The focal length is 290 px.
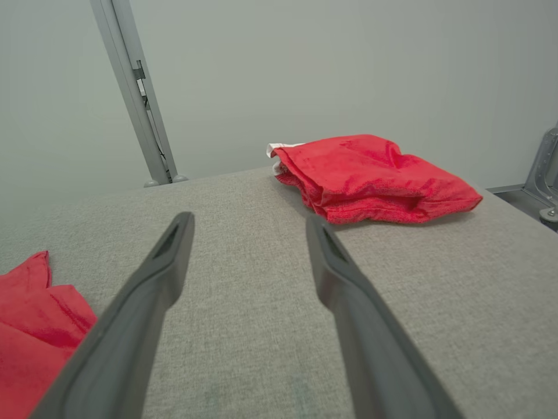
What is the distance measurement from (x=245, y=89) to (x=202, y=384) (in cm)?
55.9

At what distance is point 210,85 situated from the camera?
571 millimetres

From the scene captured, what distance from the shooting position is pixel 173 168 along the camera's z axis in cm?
65.1

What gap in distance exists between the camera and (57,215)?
33.2 cm

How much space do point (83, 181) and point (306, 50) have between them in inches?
22.55

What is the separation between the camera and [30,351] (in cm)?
15.1

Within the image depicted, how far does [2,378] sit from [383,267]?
258 mm

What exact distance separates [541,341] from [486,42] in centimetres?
68.7

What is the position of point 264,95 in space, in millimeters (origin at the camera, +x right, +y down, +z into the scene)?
(-31, -244, 603)

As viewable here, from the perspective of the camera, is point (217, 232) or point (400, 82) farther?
point (400, 82)

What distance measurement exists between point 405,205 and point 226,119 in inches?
18.15

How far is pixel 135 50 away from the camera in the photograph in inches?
20.36

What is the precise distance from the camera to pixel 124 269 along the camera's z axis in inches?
9.13

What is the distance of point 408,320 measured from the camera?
7.30 inches

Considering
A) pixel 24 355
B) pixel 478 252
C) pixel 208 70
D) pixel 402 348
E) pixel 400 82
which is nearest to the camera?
pixel 402 348

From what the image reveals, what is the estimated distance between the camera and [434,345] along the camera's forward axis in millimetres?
172

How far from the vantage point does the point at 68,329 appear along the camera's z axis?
16.6 cm

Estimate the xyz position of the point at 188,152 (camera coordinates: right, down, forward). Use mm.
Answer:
(-209, -133, 637)

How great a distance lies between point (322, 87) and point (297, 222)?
44.5cm

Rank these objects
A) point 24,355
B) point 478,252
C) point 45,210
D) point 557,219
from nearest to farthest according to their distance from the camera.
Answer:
point 24,355 < point 478,252 < point 45,210 < point 557,219

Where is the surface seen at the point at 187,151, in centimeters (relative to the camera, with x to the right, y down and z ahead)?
(-21.1, -13.4, 63.6)

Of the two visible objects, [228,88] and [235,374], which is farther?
[228,88]

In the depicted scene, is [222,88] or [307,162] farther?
[222,88]
